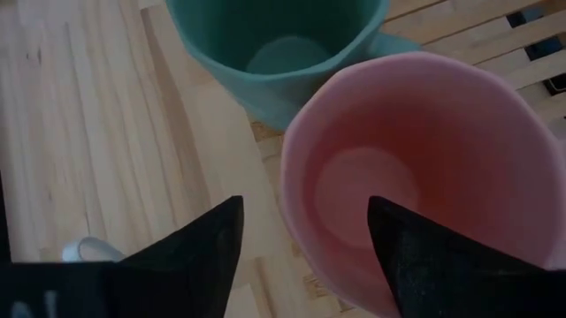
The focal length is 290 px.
Question: Should I tell a person facing the camera to turn to their left from the green mug seen at (x=271, y=45) to find the pink mug seen at (x=416, y=132)?
Answer: yes

Question: Sweeping a sheet leftward across the whole view, which ends up covered last: the green mug seen at (x=271, y=45) or the pink mug seen at (x=416, y=132)?
Answer: the green mug

